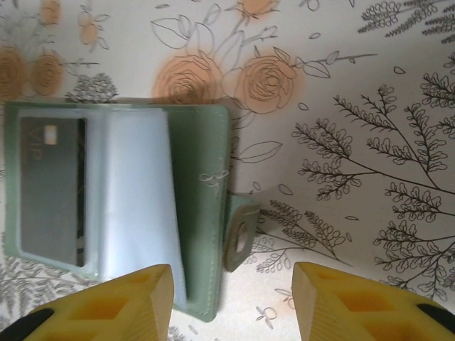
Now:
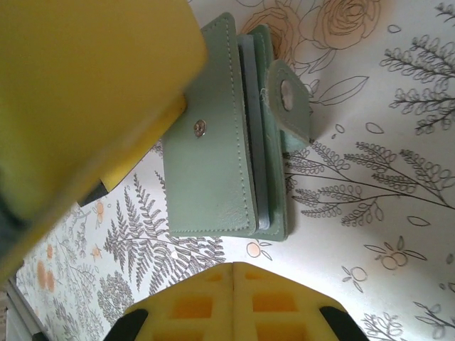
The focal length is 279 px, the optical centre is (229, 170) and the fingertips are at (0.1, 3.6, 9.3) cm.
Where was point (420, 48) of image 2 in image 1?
[322, 128]
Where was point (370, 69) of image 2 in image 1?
[283, 137]
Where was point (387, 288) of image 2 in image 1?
[291, 324]
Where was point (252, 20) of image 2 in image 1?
[173, 63]
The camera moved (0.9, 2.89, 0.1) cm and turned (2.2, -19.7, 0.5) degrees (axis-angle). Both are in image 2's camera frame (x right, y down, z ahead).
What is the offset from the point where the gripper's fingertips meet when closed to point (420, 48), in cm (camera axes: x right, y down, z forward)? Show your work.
In image 1: (322, 128)
Lens distortion: small
With the camera's turn undone = (322, 128) rotated by (-2.2, 19.7, -0.5) degrees = (447, 130)
Shift in y = 130 - 48 = 82 px
Pixels from centre = 130 - 170 = -40 px
Depth = (focal length * move down - pixels from centre * move ahead) / shift = (279 * 2.89 - (-40) * 0.1) / 82 = (806.31 - (-4)) / 82 = 810.31 / 82 = 9.9 cm
Right of the camera ≈ 6.9 cm
Down from the camera ≈ -4.4 cm
From the fingertips = (right, down, depth) - fingertips = (6.9, -4.4, 9.9) - (0.1, 3.6, 9.3) = (6.8, -8.0, 0.6) cm
Would closing now pinch that exact spot? no
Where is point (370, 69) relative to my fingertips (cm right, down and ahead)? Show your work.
In image 1: (283, 137)
Lens distortion: small
With the camera's turn undone = (283, 137) rotated by (-2.2, 19.7, -0.5) degrees = (394, 143)
Shift in y = 143 - 69 = 74 px
Pixels from centre = 143 - 170 = -27 px
Depth = (focal length * move down - pixels from centre * move ahead) / shift = (279 * 2.89 - (-27) * 0.1) / 74 = (806.31 - (-2.7)) / 74 = 809.01 / 74 = 10.9 cm
Right of the camera = (x - centre x) * depth / focal length = (370 - 229) * 10.9 / 279 = 5.5 cm
Down from the camera = (y - centre y) * depth / focal length = (69 - 170) * 10.9 / 279 = -3.9 cm
From the fingertips = (right, down, depth) - fingertips = (5.5, -3.9, 10.9) - (0.1, 3.6, 9.3) = (5.4, -7.5, 1.6) cm
Would closing now pinch that exact spot? no
